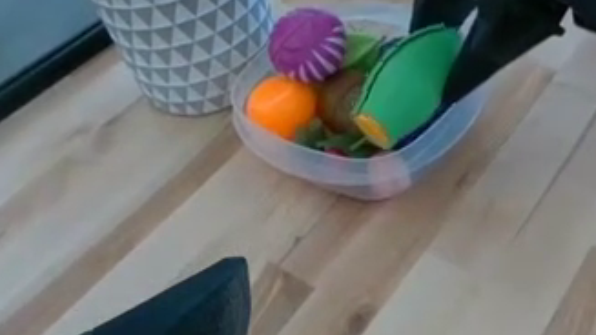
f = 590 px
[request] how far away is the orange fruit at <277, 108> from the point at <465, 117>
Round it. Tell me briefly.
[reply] 13 cm or so.
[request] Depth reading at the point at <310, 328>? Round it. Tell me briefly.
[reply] Close to 36 cm.
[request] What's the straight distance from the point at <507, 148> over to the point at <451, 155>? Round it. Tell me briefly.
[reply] Looks like 4 cm.
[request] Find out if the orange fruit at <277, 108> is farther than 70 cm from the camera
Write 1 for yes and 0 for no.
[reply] 0
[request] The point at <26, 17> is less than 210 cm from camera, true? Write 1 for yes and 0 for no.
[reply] 0
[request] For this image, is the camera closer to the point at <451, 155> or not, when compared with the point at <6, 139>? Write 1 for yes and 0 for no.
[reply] 1
